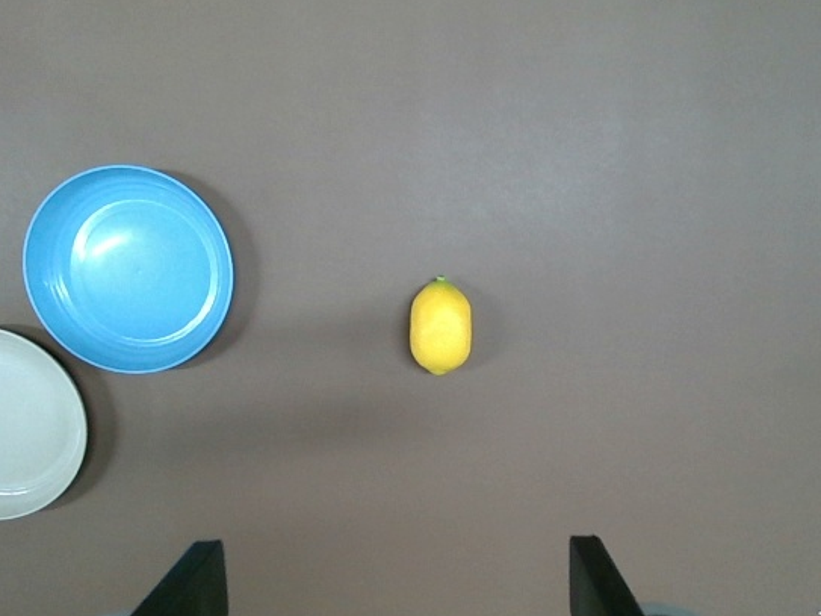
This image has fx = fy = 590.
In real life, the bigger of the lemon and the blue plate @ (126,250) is the blue plate.
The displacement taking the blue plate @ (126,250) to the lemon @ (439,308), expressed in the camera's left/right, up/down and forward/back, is 0.306 meters right, 0.058 meters down and 0.031 meters back.
